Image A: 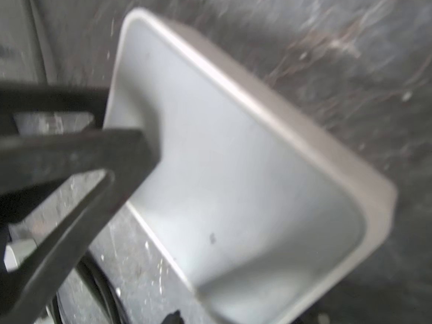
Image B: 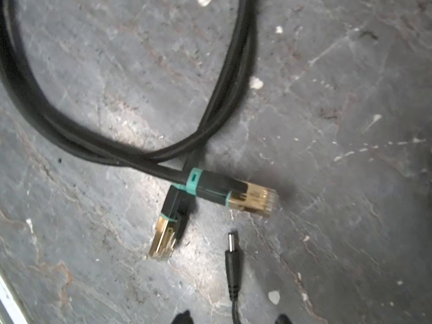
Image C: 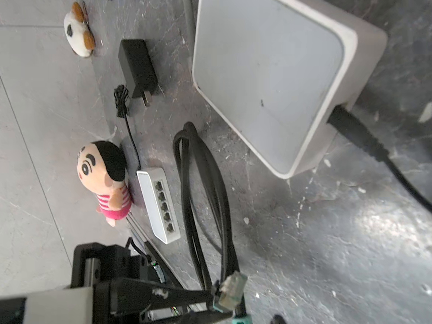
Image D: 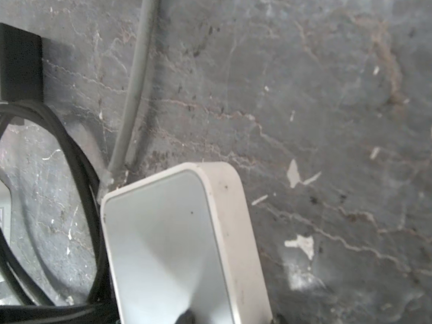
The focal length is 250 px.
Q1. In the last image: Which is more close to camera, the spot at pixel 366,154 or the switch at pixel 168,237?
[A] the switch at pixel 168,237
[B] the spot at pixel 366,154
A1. [B]

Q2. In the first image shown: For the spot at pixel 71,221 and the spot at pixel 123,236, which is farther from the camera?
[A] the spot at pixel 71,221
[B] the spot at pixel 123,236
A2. [B]

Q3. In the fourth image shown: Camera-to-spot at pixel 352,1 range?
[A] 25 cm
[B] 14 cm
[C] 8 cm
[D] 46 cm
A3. [C]

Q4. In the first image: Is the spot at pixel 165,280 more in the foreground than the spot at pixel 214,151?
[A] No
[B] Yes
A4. [A]

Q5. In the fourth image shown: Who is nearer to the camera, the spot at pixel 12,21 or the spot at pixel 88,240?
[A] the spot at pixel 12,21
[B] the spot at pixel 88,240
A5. [B]

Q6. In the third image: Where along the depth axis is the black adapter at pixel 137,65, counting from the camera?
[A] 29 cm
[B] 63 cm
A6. [A]

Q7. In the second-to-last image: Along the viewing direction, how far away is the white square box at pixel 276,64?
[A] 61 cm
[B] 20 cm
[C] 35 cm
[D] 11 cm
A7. [D]

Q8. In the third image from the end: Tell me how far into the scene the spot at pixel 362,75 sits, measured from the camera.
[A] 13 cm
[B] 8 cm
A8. [A]

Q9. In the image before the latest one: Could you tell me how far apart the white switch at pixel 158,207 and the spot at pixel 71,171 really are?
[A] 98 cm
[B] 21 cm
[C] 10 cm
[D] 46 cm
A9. [D]

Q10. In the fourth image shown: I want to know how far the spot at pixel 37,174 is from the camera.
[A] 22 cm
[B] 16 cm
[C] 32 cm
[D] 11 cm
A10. [A]

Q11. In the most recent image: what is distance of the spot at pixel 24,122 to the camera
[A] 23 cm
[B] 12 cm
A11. [A]

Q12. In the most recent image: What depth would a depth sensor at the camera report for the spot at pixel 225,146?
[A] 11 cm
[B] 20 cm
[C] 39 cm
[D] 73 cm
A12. [A]

